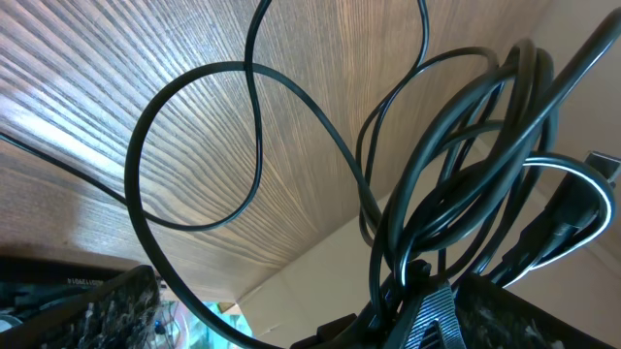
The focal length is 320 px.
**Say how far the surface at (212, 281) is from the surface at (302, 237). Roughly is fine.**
About 21cm, straight-line.

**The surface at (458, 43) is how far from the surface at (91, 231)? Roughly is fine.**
The distance is about 49cm.

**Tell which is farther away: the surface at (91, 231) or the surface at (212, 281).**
I'd go with the surface at (212, 281).

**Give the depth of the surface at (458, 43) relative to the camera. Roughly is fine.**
That's 43cm.

